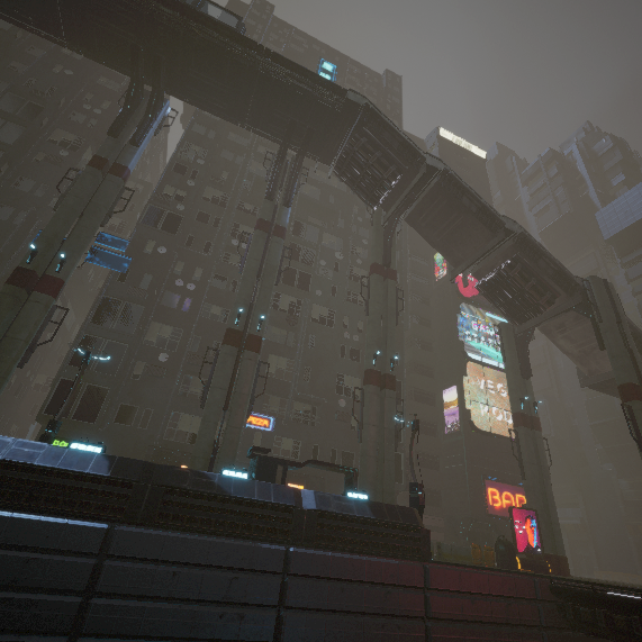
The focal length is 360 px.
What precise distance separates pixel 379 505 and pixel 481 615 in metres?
5.69

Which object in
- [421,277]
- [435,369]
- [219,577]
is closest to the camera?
[219,577]

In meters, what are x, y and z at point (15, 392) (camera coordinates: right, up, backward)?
(-27.22, -6.42, -31.56)

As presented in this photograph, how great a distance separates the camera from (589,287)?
24844 millimetres

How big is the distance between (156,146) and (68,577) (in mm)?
54102

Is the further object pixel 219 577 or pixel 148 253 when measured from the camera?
pixel 148 253

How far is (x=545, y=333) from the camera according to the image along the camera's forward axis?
29950mm

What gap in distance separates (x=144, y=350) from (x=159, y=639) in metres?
17.9

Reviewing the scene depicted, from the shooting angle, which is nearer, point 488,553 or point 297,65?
point 488,553

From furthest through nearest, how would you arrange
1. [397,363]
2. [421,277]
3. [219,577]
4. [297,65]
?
[421,277] > [397,363] > [297,65] > [219,577]

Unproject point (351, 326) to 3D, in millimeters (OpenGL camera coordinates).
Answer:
(2774, -546, -33124)

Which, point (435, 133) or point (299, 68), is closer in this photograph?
point (299, 68)

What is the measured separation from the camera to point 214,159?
35.8m

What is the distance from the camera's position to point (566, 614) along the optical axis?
15.7 metres

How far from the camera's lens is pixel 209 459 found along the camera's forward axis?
56.5 ft

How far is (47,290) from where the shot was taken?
17756 millimetres

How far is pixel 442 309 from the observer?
4007 centimetres

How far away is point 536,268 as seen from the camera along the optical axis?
1045 inches

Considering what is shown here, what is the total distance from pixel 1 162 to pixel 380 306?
29095 millimetres

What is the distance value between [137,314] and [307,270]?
15298 mm

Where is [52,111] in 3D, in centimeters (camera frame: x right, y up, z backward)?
(-2227, 1729, -2992)

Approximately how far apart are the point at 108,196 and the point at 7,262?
1000 cm

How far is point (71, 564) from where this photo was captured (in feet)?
34.5
